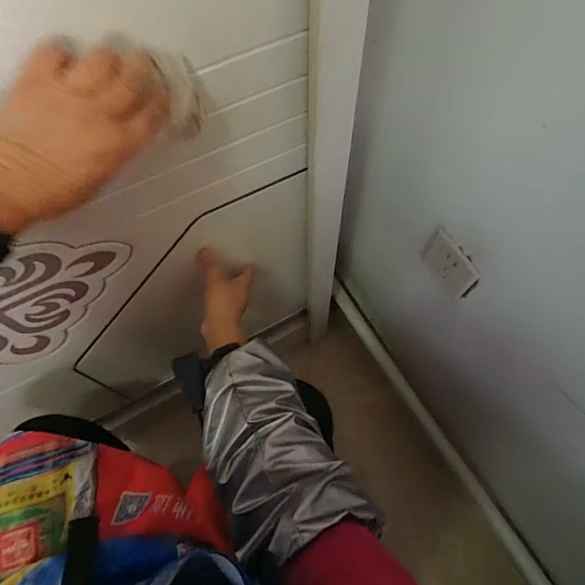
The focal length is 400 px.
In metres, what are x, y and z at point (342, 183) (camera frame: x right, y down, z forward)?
(0.066, -0.145, 0.539)

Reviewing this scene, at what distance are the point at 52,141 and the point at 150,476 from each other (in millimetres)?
466

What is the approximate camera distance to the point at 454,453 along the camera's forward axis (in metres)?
0.840

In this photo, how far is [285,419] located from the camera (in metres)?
0.441

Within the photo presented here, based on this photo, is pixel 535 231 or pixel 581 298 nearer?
pixel 581 298

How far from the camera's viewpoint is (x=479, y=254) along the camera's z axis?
0.536 m

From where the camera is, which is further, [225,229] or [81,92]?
[225,229]

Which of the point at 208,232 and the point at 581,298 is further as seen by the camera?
the point at 208,232

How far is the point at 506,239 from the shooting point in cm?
48.0

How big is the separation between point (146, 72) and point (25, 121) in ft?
0.308

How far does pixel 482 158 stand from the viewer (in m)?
0.526

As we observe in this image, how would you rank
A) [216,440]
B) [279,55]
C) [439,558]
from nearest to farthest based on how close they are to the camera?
[279,55]
[216,440]
[439,558]

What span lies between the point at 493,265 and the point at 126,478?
1.863 feet

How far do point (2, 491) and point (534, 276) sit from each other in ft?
2.196

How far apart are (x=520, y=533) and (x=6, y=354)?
95.7 cm

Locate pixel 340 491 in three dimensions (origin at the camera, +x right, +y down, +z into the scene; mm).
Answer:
(45, 190, 385)

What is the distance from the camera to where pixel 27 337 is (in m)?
0.528

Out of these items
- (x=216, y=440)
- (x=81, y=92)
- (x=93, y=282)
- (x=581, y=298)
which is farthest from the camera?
(x=93, y=282)

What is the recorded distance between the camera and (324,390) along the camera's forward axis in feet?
3.767

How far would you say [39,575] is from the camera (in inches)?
17.07

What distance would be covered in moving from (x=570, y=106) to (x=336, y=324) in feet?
2.310

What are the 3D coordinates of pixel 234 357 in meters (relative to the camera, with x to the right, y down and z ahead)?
(-0.068, 0.076, 0.475)

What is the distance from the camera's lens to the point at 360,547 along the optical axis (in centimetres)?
33.1
